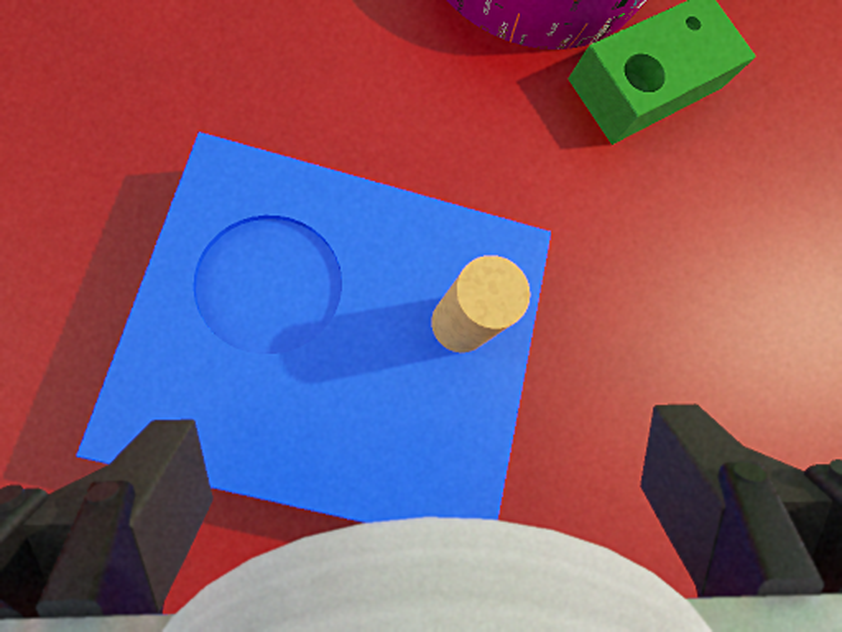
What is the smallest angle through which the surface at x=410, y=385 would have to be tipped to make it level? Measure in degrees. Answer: 0
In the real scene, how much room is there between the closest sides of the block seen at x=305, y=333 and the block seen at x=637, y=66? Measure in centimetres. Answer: 7
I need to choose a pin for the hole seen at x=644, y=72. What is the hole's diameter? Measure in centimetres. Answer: 2
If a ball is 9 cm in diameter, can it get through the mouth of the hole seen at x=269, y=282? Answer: No
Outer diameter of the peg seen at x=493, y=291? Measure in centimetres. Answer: 2
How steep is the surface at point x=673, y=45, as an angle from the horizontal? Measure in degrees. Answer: 0
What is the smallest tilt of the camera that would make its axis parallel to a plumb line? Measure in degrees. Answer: 15
